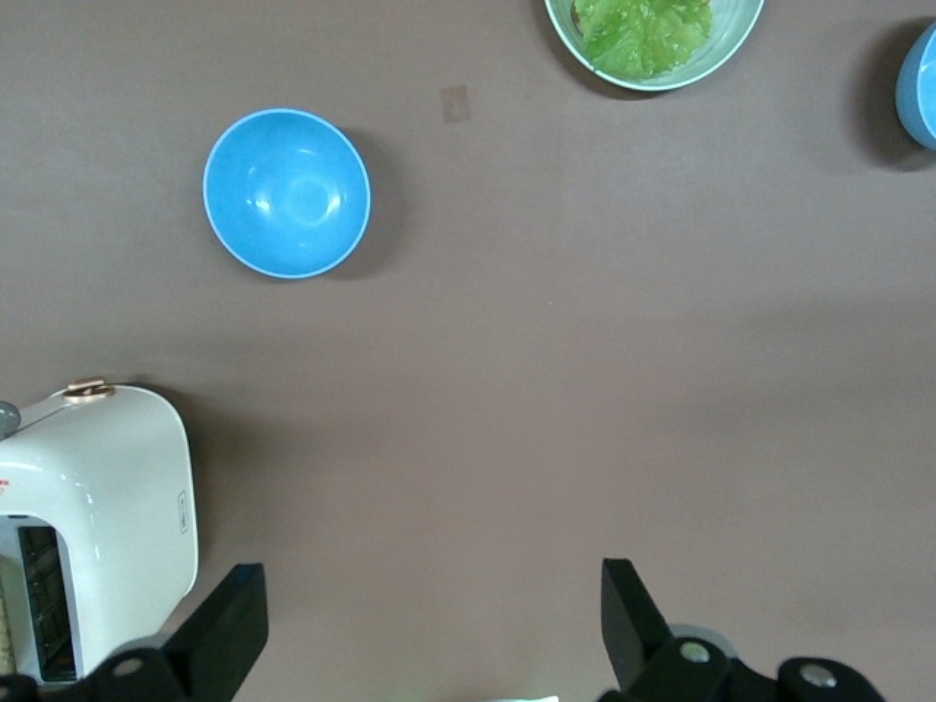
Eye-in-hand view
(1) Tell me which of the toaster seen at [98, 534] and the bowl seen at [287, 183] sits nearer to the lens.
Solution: The toaster, by the look of it.
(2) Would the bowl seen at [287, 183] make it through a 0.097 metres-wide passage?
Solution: no
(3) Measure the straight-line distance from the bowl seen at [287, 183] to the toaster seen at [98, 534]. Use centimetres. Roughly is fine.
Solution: 32 centimetres
